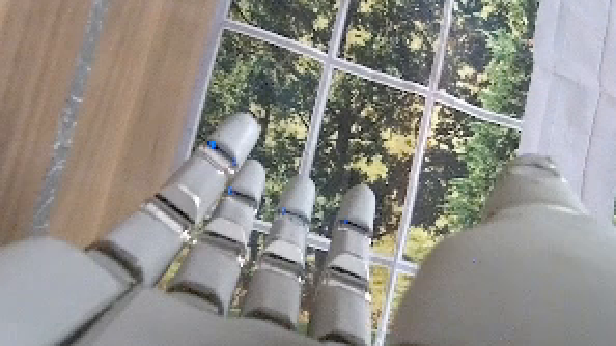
Operator: camera to the spot at x=529, y=141 distance pls
I need it in cm.
Robot: 59
Operator: distance from the spot at x=46, y=65 to the spot at x=212, y=5 in cm?
Robot: 34
Operator: Next: the spot at x=612, y=187 or the spot at x=46, y=65, which is closer to the camera?
Robot: spot at x=46, y=65
Operator: How distant is the spot at x=44, y=23 from the spot at x=529, y=141 in cm?
Robot: 55
Operator: From where this photo was taken, how far away is the spot at x=44, y=23 in cm?
Robot: 21
